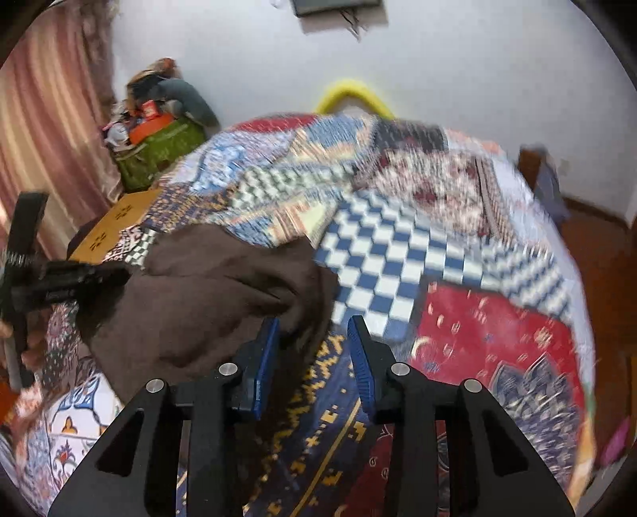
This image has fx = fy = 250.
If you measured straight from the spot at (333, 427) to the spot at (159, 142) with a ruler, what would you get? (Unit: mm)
~1538mm
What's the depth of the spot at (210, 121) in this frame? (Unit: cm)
~128.3cm
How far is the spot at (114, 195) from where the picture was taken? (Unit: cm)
~126.2cm
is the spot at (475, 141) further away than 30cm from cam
Yep
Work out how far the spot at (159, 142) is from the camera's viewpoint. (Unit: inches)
~43.1in
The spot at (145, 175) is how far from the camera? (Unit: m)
~1.234m
